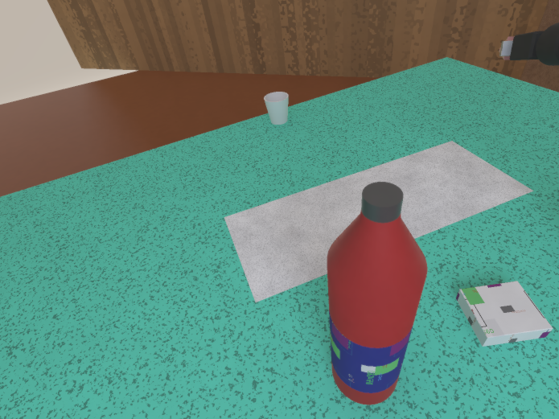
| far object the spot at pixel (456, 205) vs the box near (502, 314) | the spot at pixel (456, 205) |
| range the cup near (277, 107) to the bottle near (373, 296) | 0.788 m |
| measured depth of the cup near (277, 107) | 0.958 m |
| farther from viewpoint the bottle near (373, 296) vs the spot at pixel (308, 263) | the spot at pixel (308, 263) |
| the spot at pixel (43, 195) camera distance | 0.872 m |
